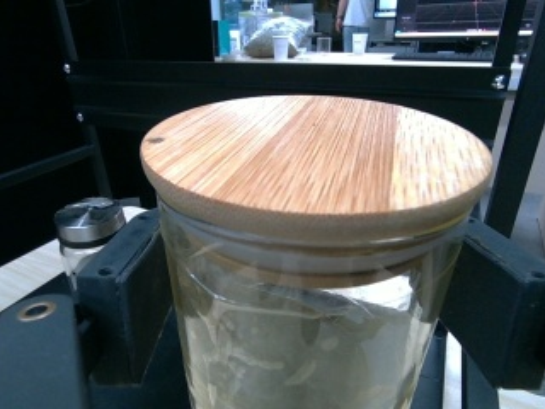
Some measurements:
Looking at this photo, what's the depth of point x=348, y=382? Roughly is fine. 6 cm
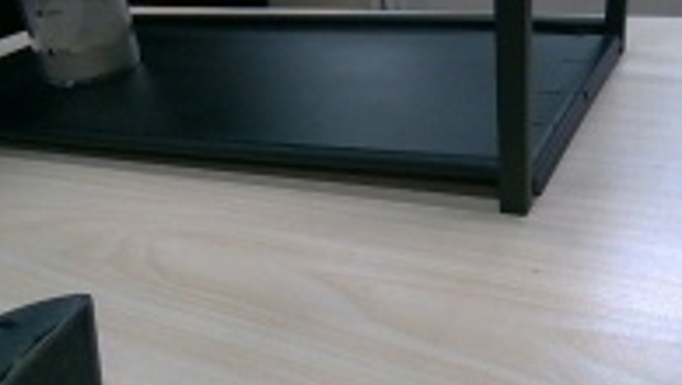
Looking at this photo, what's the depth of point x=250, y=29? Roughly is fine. 52 cm
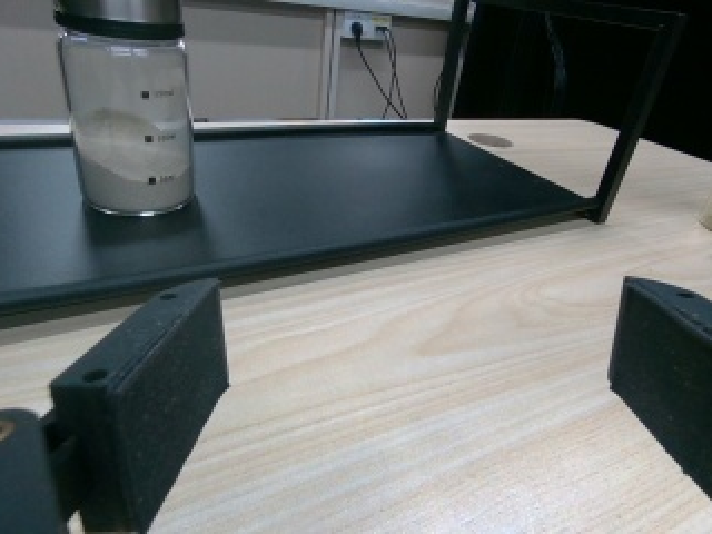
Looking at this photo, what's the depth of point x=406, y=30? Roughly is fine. 164 cm
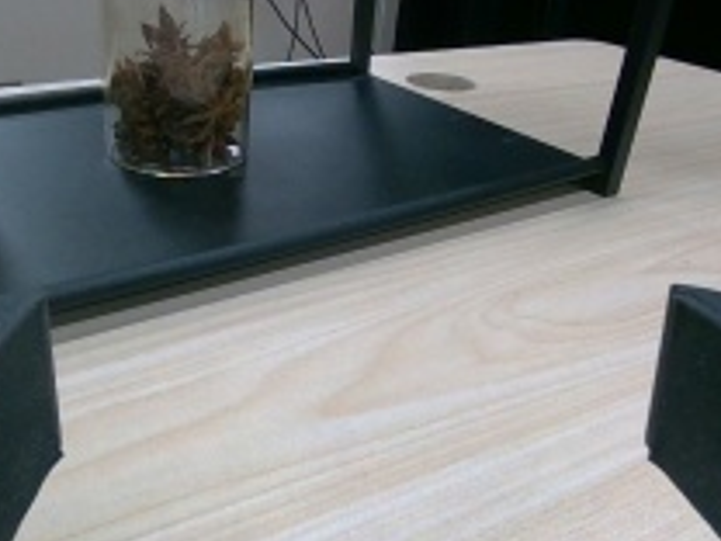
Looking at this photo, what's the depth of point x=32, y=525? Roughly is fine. 16 cm
